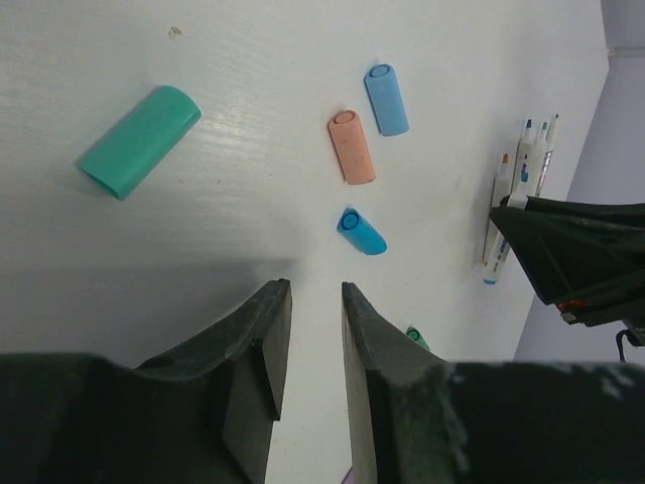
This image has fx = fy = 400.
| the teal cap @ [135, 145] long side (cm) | 3.0 |
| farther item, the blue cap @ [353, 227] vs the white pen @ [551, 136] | white pen |
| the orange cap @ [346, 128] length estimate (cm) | 3.2 |
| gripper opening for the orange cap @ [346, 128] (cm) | 1.2 |
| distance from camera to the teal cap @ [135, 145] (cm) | 9.3 |
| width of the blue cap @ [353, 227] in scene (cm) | 1.2 |
